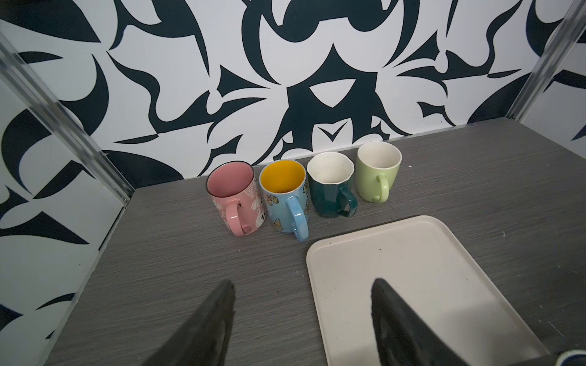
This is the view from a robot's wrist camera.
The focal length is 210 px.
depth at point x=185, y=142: 53 centimeters
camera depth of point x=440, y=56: 52 centimeters
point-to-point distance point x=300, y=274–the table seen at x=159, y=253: 29 centimeters
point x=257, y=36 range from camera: 42 centimeters
